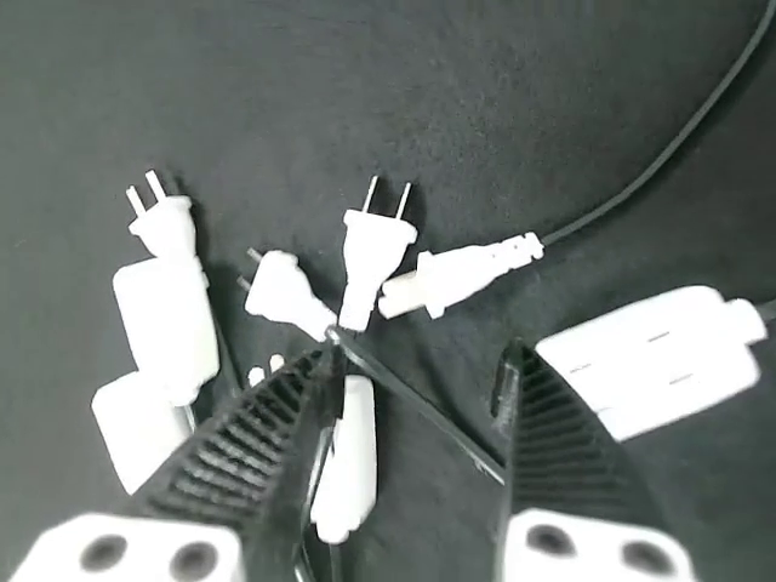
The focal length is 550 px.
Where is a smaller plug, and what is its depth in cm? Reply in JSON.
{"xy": [285, 291], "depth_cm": 19.4}
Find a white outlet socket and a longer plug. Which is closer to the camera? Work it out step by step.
White outlet socket: pixel (661, 359), depth: about 14.0 cm
Longer plug: pixel (160, 227), depth: about 22.1 cm
Compare the depths: 14.0 < 22.1
Answer: white outlet socket
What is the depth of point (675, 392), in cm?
14.0
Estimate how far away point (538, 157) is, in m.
0.17
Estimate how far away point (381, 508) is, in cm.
20.3
